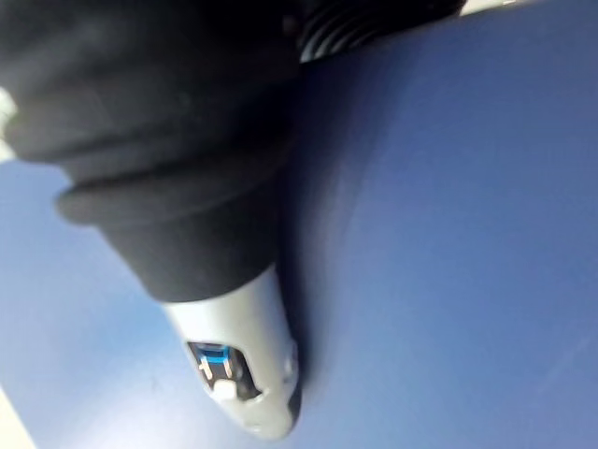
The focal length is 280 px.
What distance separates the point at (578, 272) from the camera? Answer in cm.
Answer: about 12.8 cm
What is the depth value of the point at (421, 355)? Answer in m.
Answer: about 0.166 m
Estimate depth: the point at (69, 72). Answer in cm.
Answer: about 8.1 cm
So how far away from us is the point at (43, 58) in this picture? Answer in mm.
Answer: about 74 mm
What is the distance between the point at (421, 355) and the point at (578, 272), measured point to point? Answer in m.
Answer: about 0.086 m
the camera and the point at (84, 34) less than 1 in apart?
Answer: no
